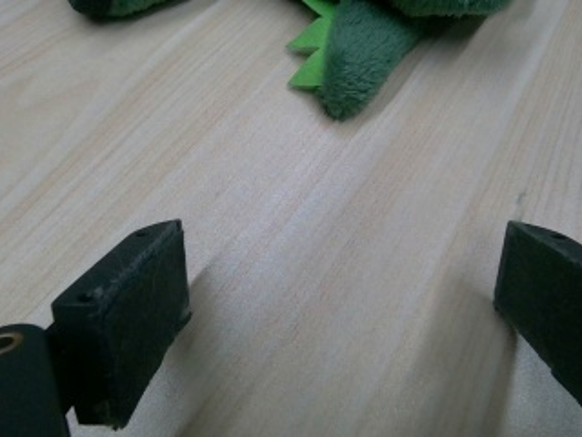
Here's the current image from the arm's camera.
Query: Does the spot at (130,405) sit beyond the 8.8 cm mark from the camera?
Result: no
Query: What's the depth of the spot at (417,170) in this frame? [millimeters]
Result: approximately 121 mm
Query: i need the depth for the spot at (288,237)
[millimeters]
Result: approximately 112 mm
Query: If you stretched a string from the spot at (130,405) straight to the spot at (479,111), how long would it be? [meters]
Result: approximately 0.130 m
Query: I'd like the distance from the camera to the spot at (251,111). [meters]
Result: approximately 0.135 m
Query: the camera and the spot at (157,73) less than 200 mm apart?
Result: yes
